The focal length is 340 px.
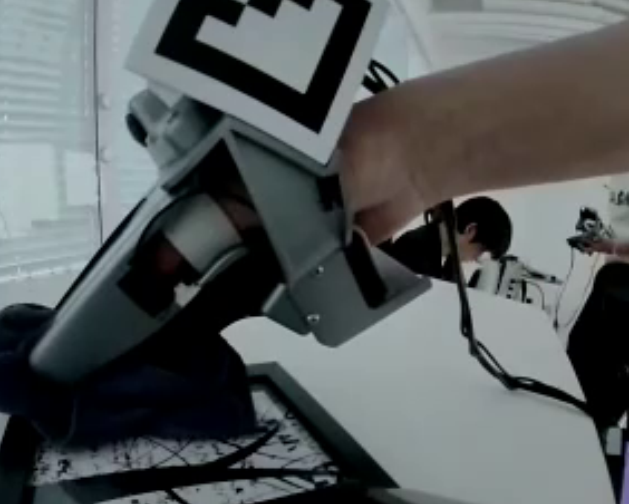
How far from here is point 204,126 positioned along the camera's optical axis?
0.125m

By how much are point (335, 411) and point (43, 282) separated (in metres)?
0.450

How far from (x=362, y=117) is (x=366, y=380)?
0.168 meters

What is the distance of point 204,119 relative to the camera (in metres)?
0.125

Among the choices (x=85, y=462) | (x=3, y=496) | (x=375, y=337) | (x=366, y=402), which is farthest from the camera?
(x=375, y=337)

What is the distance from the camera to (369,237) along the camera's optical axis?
6.69 inches

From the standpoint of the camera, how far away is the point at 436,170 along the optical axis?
15.2cm

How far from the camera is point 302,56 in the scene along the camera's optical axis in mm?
126

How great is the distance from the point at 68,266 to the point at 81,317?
506 millimetres

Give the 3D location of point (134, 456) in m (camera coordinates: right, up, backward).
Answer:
(-0.066, -0.080, -0.102)

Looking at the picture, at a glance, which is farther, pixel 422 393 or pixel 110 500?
pixel 422 393

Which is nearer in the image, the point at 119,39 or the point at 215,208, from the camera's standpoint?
the point at 215,208

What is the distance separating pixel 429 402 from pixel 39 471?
0.757 ft

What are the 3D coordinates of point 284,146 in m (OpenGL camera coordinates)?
(-0.009, 0.036, -0.121)

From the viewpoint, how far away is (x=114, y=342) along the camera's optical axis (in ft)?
0.366

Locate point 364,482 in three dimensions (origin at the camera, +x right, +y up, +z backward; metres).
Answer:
(0.027, -0.088, -0.121)

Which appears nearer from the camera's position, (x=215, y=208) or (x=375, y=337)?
(x=215, y=208)

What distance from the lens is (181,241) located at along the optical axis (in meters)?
0.120

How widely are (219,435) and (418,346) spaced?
240mm

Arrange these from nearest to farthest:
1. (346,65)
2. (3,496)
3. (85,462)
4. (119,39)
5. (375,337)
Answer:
(3,496)
(85,462)
(346,65)
(375,337)
(119,39)

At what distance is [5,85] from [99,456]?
0.587 m

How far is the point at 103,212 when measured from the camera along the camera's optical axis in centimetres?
54.4

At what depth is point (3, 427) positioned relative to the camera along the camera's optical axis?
3.85 inches
